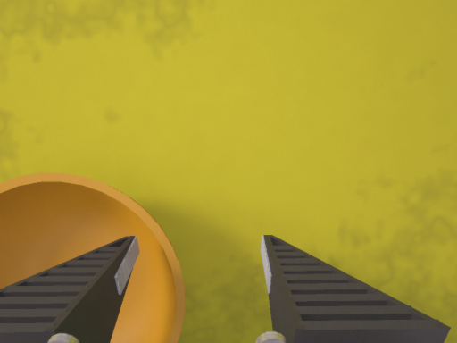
Q1. tcp to the surface at <100, 98> along the approach axis, how far
A rough figure will do.
A1. 4 centimetres

Q2. What advance is still needed to bring the fingertips level with the surface at <6, 20>? A rough figure will do.
A2. 5 centimetres

Q3. Does the hand's line of travel pass the bowl near <84, 224> at a distance of 2 centimetres or less? Answer yes or no.
A3. no

Q4. Should you shift left or right to be lined up with the surface at <100, 98>?
A4. left

Q5. How far should the fingers shift up or down, in the wrist frame, to be in line with the surface at <6, 20>? A rough figure will do.
A5. 7 centimetres up

